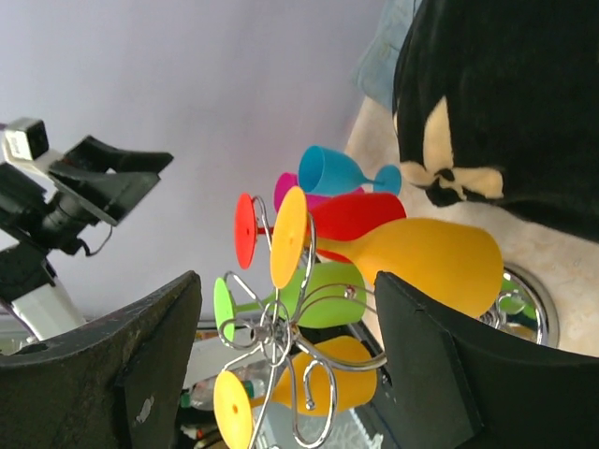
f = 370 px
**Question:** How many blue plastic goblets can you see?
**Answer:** Just one.

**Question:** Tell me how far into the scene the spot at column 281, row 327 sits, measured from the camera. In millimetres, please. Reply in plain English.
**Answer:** Close to 313 mm.

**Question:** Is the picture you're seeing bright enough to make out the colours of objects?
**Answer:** Yes, the scene is lit well enough that the colours show clearly.

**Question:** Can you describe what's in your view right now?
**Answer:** Between two dark gripper fingers there is a metal wire rack holding colourful plastic goblets, with a dark cloth bearing a pale flower-like pattern to the right and part of a robot arm at the left.

